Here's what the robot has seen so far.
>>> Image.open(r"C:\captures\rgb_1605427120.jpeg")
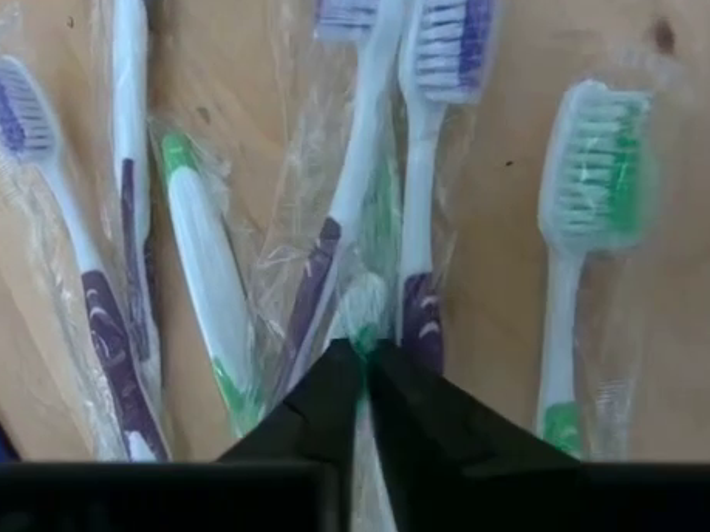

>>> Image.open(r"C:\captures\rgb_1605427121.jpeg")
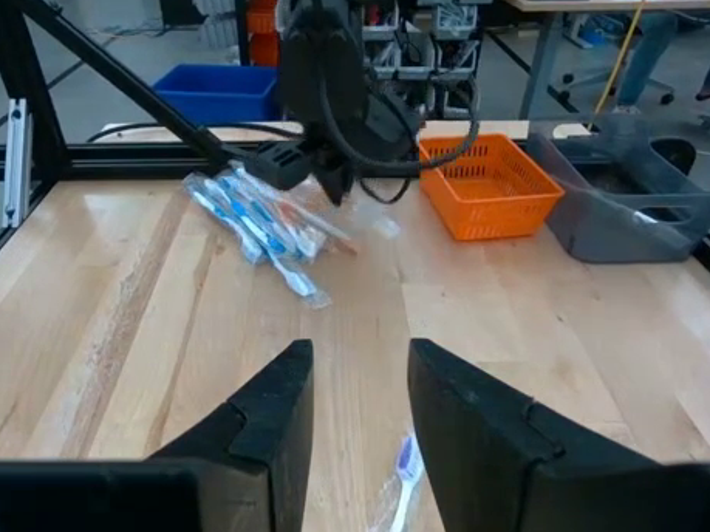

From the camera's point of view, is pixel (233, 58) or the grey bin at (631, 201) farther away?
pixel (233, 58)
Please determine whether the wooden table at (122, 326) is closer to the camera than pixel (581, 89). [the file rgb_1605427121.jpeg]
Yes.
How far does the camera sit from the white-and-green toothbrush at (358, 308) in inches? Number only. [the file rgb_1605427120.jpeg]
4.3
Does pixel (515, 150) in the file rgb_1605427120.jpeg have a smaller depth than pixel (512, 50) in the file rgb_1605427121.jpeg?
Yes.
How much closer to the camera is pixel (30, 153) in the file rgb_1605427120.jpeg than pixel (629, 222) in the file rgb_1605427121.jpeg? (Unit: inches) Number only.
14.1
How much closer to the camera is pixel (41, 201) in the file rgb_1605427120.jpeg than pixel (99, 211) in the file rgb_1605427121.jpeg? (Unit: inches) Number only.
16.2
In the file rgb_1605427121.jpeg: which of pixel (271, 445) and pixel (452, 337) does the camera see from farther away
pixel (452, 337)
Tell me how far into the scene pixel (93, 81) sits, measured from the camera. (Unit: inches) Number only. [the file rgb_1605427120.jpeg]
5.3
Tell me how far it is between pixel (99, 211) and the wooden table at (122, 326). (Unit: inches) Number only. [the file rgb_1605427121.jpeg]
8.3
